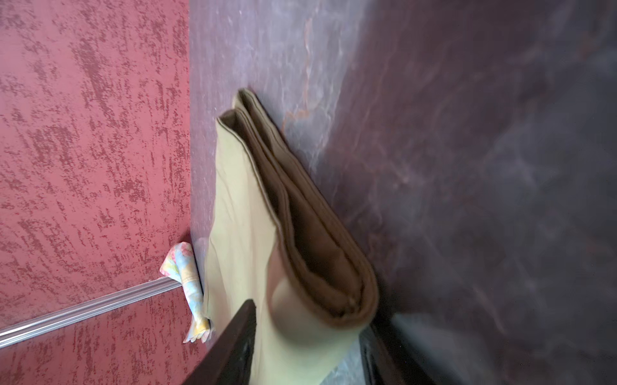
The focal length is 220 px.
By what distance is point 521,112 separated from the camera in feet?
0.162

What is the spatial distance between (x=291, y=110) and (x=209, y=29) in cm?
18.9

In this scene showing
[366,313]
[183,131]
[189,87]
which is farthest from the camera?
[183,131]

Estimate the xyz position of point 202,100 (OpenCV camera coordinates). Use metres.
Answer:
(-0.139, -0.112, 0.297)

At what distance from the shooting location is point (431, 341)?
0.074 m

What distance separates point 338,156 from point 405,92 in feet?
0.120

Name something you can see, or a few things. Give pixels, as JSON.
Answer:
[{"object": "olive skirt", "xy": [240, 233]}]

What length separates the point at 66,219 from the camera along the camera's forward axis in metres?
0.444

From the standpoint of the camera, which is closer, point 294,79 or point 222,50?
point 294,79

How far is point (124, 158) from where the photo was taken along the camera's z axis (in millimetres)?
421

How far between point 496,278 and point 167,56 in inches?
17.91

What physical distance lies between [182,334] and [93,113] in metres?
0.658

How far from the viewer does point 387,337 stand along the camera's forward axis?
71 millimetres

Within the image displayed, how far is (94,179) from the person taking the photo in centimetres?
41.9

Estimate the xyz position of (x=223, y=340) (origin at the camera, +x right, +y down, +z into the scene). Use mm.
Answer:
(-26, 46, 70)

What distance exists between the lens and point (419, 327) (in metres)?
0.077

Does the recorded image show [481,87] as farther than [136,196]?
No

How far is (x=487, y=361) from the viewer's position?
6.1 centimetres
